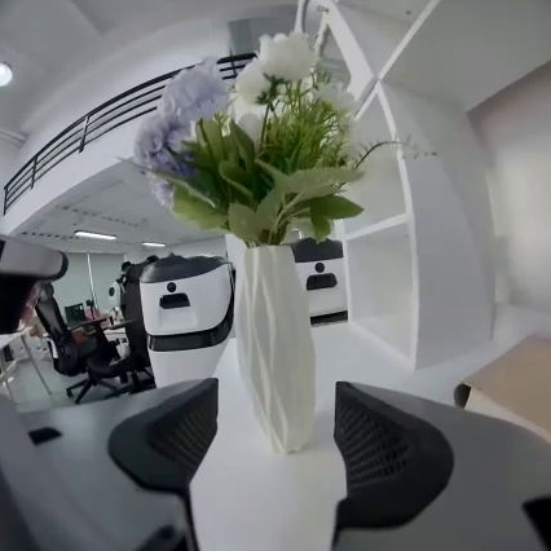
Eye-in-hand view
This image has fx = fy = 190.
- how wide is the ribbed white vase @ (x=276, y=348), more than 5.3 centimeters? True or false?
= True.
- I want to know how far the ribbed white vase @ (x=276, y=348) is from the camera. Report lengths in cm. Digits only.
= 16.5
